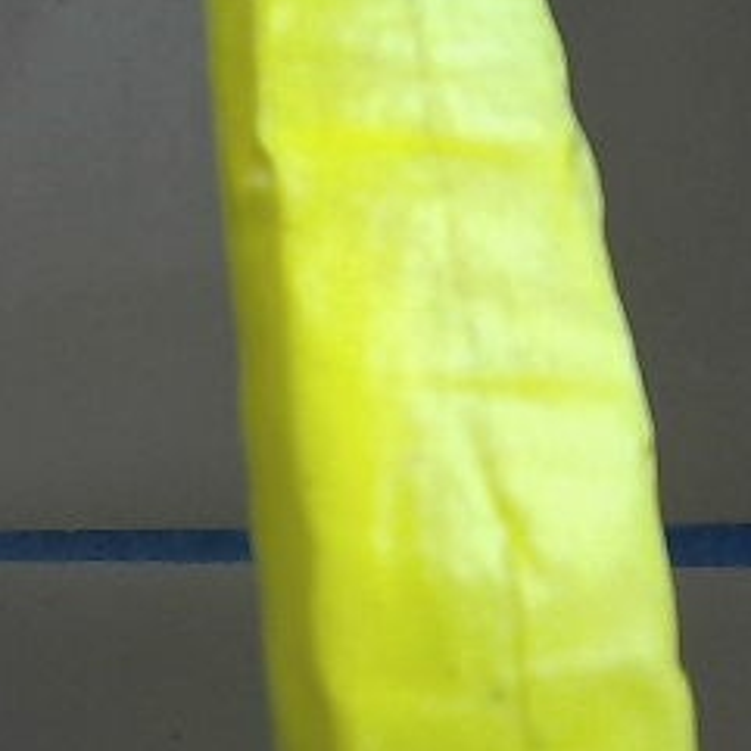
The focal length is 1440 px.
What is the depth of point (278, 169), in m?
0.117
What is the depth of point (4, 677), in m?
0.457
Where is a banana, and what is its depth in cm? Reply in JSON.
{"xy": [484, 730], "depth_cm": 10.6}
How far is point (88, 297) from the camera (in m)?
0.484
